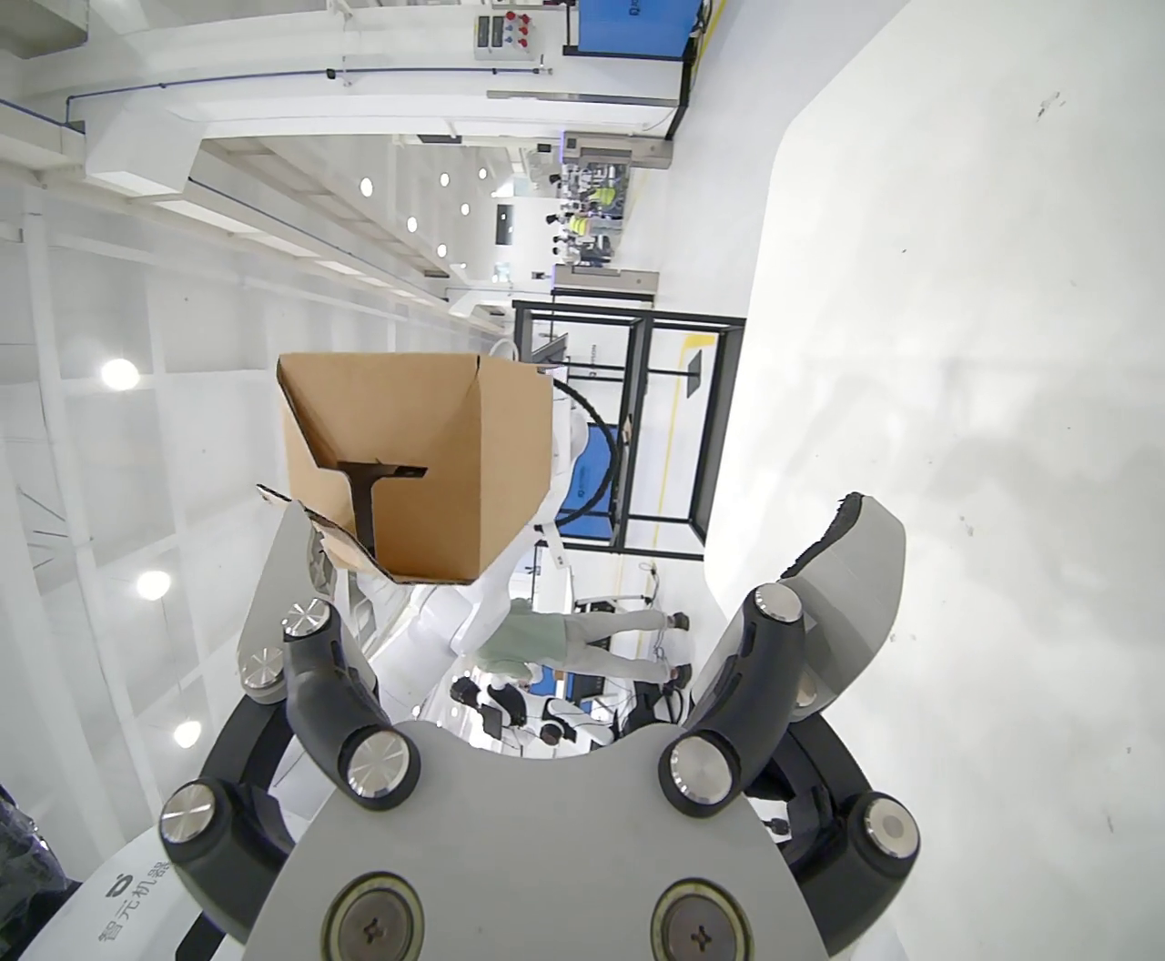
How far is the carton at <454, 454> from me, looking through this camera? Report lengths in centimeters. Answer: 15.9cm
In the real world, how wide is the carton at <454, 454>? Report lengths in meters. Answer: 0.114m
